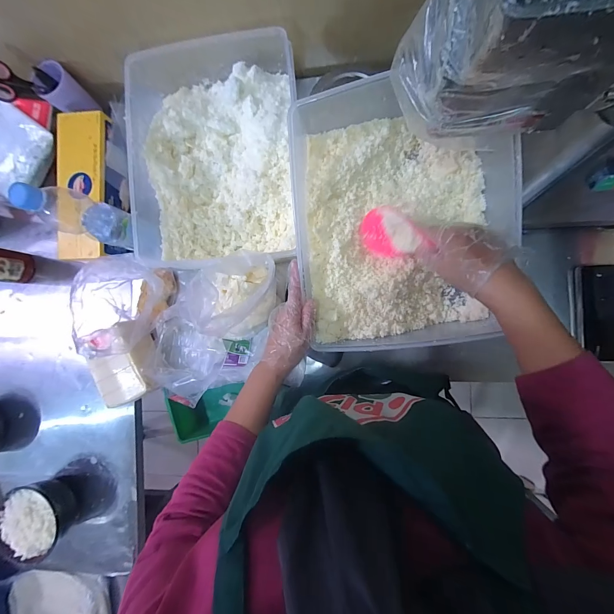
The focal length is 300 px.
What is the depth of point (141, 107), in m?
0.484
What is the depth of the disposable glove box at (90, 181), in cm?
58.1
